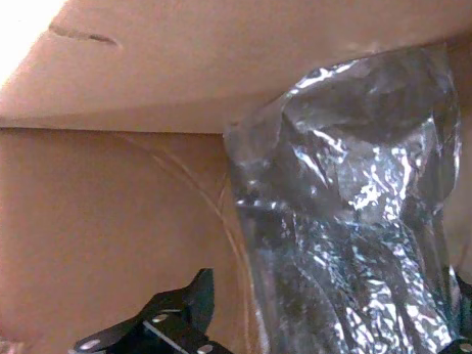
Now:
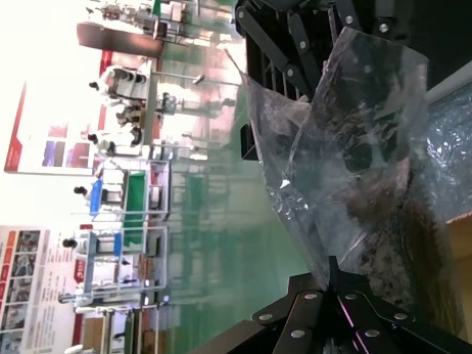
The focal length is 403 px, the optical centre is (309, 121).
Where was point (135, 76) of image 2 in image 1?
out of view
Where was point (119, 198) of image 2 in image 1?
out of view
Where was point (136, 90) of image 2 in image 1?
out of view
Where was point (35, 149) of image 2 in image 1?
out of view
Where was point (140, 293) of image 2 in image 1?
out of view
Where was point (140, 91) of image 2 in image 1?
out of view
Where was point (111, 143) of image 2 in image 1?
out of view
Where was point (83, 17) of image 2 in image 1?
out of view
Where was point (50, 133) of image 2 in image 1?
out of view
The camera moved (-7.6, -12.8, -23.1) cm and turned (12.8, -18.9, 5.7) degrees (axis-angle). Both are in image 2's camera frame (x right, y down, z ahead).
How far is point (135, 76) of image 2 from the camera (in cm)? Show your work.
In image 1: out of view, so can't triangulate
Depth by eye ≈ 463.8 cm
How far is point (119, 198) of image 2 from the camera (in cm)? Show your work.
In image 1: out of view, so can't triangulate
Depth by eye ≈ 616.9 cm
